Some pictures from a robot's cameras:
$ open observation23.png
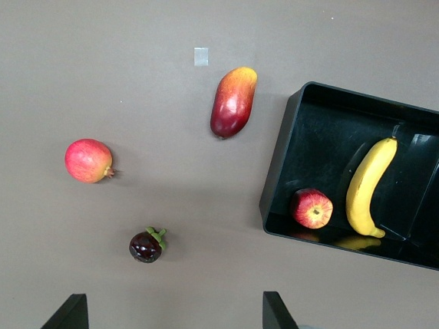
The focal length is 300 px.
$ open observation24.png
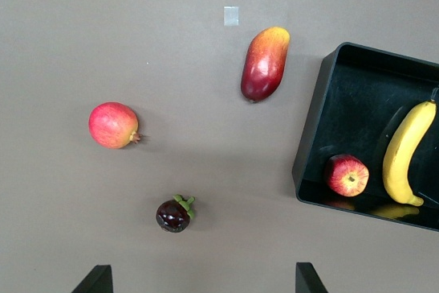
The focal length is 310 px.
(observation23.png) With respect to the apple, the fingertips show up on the left side of the frame.
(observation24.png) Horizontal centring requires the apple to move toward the left.
